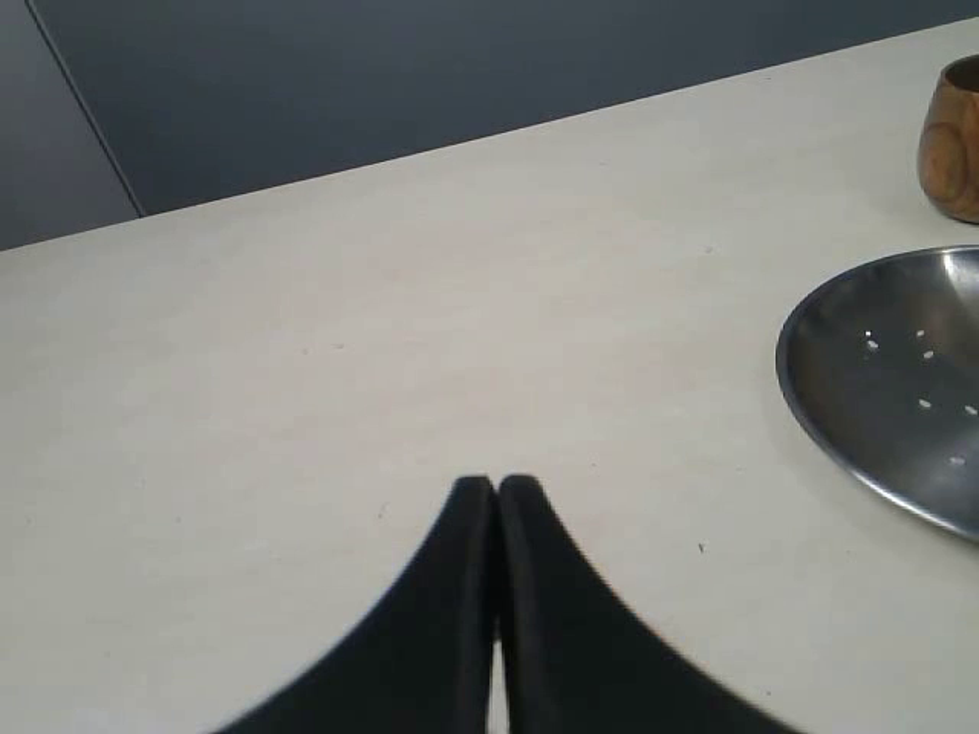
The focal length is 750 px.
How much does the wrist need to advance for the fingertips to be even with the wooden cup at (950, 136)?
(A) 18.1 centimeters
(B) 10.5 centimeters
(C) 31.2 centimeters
(C) 31.2 centimeters
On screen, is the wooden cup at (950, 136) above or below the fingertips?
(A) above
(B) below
(A) above
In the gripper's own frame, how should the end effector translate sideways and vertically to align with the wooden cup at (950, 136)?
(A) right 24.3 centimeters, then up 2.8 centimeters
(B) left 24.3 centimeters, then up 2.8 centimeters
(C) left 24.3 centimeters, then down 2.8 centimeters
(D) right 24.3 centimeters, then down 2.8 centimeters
(A) right 24.3 centimeters, then up 2.8 centimeters
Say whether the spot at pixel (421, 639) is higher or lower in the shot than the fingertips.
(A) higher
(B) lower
(B) lower
